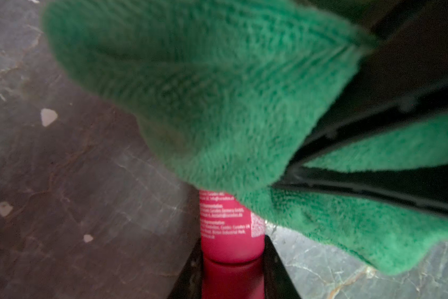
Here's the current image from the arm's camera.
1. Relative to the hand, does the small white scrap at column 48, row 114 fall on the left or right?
Left.
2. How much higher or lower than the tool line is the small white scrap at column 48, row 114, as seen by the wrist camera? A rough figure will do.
Up: 6 cm.
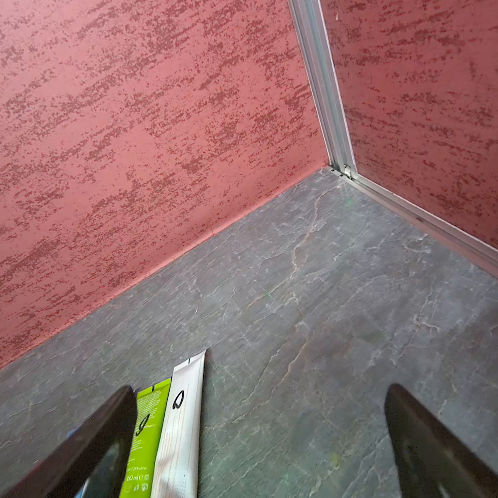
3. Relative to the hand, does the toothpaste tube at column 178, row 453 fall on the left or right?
Left.
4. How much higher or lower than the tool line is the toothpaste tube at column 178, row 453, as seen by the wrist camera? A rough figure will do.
Down: 17 cm.
